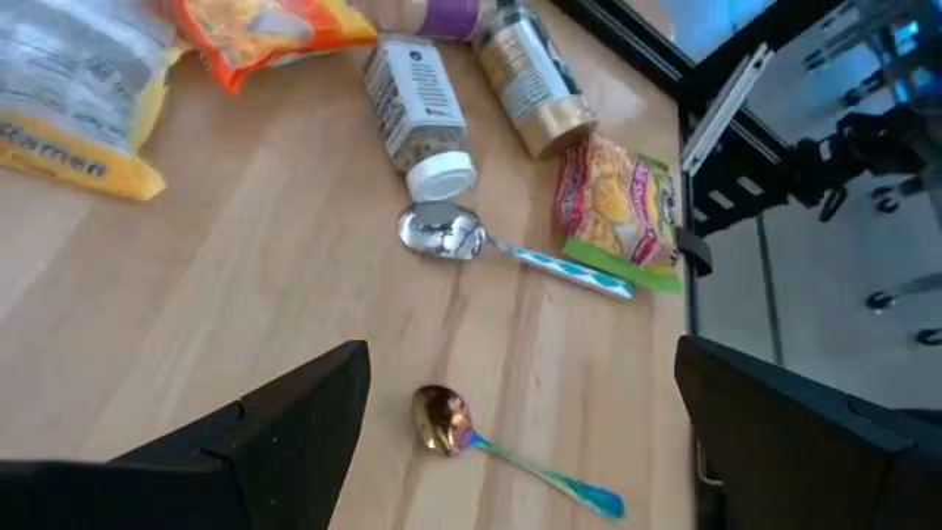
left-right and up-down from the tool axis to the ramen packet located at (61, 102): 18.2 cm left and 5.4 cm up
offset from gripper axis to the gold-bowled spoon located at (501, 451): 0.5 cm right and 14.4 cm down
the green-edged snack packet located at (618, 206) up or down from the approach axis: down
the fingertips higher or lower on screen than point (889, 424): higher
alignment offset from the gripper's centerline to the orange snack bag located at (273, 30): 12.5 cm left and 9.2 cm up
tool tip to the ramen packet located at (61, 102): 21.9 cm
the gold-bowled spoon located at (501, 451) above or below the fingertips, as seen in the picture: below
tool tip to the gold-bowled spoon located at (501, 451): 19.7 cm
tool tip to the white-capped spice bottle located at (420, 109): 21.9 cm
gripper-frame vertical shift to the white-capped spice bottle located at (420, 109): 4.8 cm up
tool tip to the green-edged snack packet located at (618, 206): 29.1 cm
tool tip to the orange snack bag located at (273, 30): 25.3 cm
